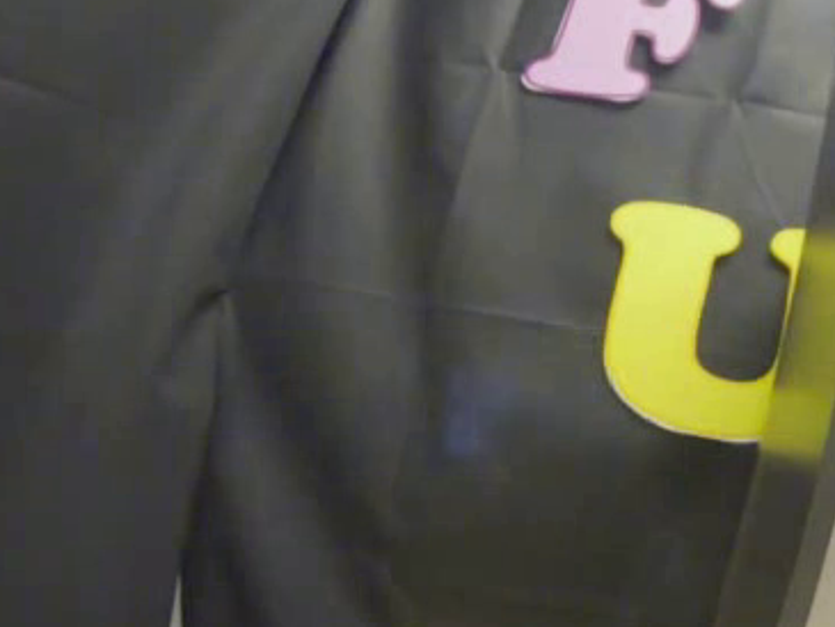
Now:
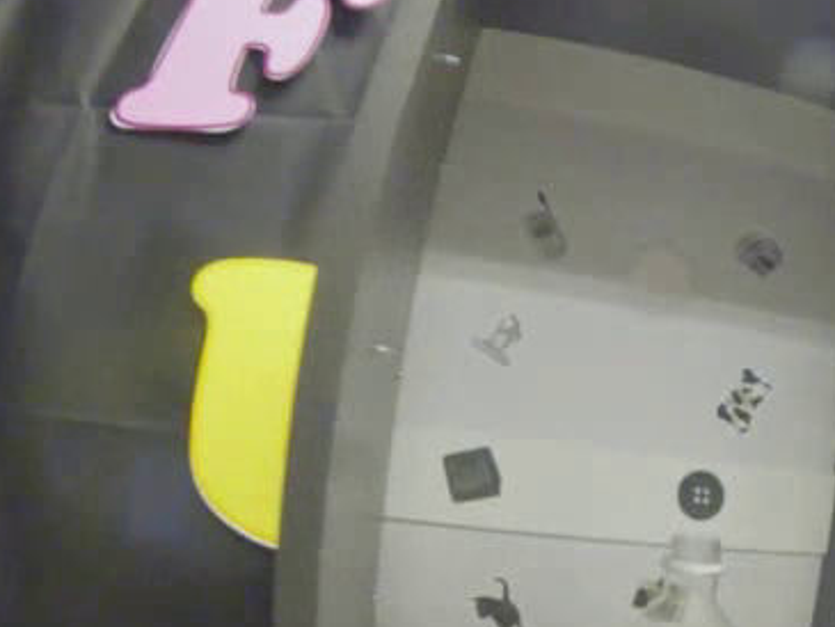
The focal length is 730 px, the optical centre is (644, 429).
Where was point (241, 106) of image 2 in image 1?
[637, 81]
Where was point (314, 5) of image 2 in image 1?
[686, 3]
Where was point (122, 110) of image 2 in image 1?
[532, 76]
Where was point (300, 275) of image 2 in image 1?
[706, 221]
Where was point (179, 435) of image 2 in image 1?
[596, 337]
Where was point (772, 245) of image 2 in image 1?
out of view
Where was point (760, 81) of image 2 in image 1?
out of view
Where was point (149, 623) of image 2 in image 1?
[549, 496]
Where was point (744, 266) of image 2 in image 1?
out of view
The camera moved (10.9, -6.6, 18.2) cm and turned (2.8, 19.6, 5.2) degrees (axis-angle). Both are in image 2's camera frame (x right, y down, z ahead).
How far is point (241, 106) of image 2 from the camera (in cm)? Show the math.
In image 1: (637, 81)
Lens distortion: too large to triangulate
Depth by eye ≈ 66.6 cm
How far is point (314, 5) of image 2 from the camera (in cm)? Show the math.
In image 1: (686, 3)
Lens distortion: too large to triangulate
Depth by eye ≈ 69.2 cm
